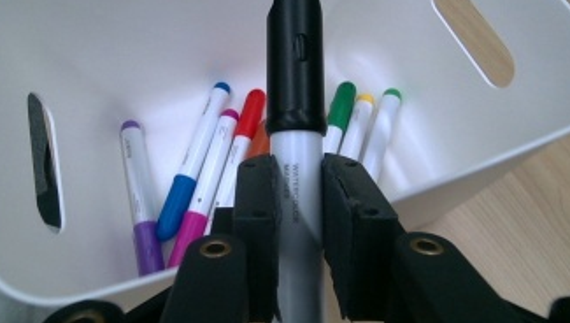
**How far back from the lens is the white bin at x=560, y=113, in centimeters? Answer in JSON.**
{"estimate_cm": 18.6}

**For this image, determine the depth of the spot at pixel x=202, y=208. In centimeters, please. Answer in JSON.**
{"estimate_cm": 26.4}

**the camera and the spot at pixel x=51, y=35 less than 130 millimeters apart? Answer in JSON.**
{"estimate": false}

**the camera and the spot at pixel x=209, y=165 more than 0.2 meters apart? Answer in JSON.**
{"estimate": true}

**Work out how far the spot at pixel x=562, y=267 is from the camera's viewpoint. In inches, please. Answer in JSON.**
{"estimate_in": 10.7}

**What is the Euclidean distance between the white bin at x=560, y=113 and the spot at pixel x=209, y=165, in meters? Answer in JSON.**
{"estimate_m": 0.211}

